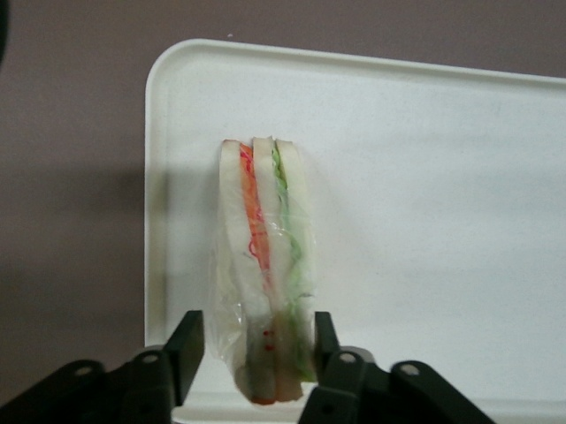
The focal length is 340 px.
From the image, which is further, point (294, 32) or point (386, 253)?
point (386, 253)

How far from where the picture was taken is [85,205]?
9.05 inches

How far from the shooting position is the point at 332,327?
14.0cm

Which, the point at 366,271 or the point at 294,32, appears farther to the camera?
the point at 366,271

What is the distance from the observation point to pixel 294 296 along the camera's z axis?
0.15 meters

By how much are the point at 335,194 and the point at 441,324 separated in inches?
5.28

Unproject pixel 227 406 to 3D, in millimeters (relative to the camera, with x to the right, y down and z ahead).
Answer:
(-45, 148, 264)

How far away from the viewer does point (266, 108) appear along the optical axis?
0.23 m

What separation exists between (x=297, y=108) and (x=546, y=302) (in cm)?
24.6

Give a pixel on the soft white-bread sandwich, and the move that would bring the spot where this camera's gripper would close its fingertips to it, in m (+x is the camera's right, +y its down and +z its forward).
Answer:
(265, 292), offset (0.004, -0.019, -0.013)

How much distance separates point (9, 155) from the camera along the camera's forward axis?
22.0 cm

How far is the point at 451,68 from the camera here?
228 millimetres

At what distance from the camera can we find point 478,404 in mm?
282

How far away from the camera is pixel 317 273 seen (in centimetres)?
24.9

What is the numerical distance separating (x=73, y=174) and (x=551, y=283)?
1.178 feet

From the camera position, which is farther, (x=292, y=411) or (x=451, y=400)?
(x=292, y=411)

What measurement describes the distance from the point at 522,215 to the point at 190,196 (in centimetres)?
24.2

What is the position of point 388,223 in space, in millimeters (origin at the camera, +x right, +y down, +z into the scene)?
(74, 5, 246)
